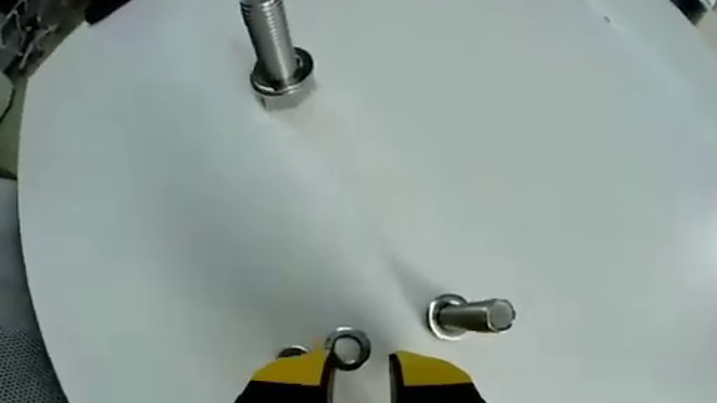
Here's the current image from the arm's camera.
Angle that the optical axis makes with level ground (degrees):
69
